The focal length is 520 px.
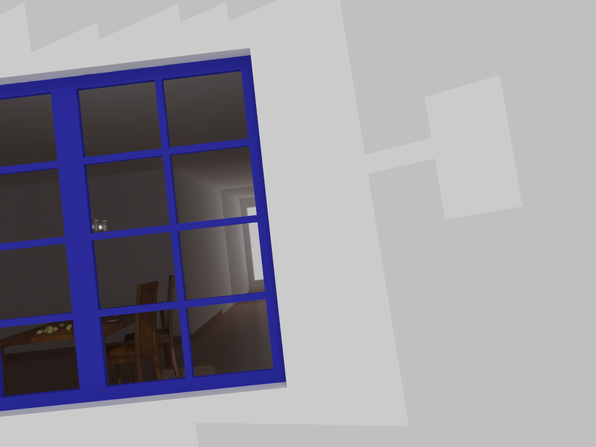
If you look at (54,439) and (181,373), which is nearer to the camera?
(54,439)

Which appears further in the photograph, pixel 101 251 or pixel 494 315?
pixel 101 251

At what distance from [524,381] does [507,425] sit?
0.19 m

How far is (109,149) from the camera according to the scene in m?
5.68

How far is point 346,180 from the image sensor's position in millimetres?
2153

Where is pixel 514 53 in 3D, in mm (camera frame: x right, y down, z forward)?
(900, -707, 2143)

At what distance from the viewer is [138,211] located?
743 cm

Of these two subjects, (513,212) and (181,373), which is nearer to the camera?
(513,212)

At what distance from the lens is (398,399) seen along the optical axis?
213 cm

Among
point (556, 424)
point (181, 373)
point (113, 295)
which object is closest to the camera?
point (556, 424)

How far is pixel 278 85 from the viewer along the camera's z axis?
7.12 feet

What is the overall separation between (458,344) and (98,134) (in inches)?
159

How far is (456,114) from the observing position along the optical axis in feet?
7.04

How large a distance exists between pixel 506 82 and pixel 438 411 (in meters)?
1.39

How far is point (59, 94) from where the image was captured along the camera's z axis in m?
2.28

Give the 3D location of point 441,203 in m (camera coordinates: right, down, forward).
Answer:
(0.59, -0.08, 2.14)

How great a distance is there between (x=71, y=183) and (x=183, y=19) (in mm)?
863

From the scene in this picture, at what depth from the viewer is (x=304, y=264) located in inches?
84.7

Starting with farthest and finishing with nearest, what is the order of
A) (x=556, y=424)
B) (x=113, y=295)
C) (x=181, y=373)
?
(x=113, y=295) > (x=181, y=373) > (x=556, y=424)

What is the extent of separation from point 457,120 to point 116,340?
6536 mm

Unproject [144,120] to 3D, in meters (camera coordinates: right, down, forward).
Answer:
(-1.37, -0.91, 4.59)

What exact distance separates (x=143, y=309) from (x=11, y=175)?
537cm

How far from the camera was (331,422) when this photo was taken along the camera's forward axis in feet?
7.00
